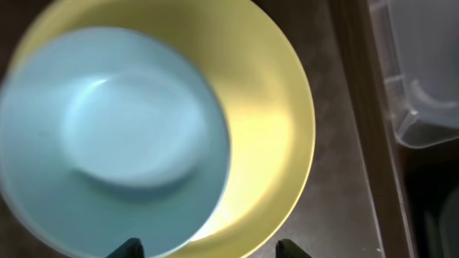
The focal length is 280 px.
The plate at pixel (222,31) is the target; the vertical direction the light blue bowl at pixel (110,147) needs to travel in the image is up.
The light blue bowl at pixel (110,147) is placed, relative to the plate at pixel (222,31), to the left in this shot.
